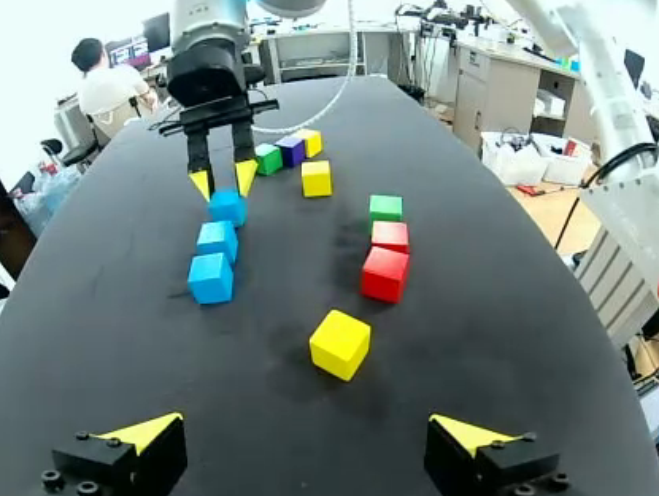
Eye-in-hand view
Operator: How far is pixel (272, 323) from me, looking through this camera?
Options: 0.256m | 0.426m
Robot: 0.256m
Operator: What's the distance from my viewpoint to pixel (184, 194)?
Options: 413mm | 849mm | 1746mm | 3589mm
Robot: 413mm
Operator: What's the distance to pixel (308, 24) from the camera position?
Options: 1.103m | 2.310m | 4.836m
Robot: 2.310m
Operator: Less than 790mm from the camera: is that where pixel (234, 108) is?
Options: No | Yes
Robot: Yes
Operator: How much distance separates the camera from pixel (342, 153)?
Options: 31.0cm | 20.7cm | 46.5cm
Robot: 46.5cm
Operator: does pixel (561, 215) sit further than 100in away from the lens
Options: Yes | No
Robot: No
